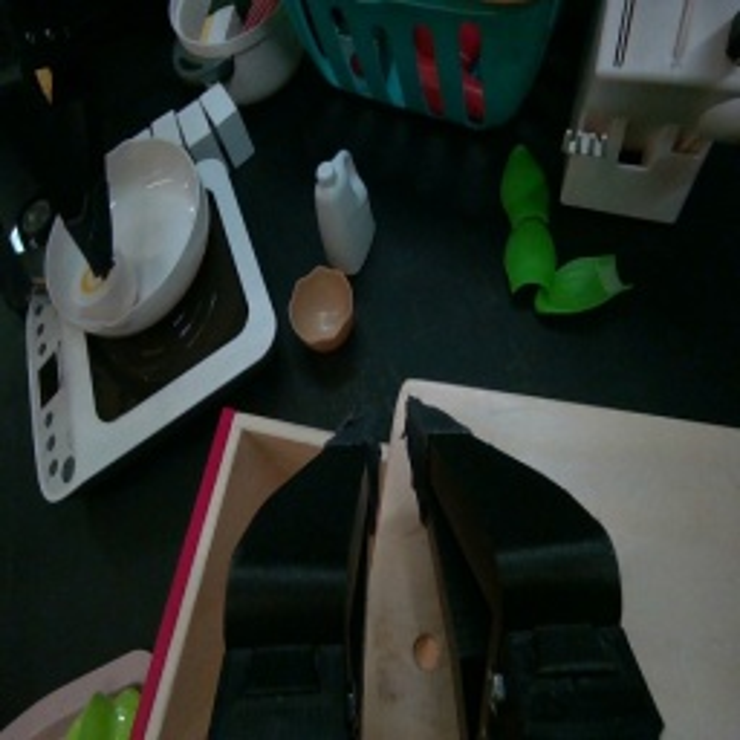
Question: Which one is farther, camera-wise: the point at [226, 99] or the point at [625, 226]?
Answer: point at [226, 99]

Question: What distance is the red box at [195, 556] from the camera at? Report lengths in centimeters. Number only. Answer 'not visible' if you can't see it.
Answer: 19.7

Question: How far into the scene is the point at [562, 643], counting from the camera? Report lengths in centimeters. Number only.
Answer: 7.0

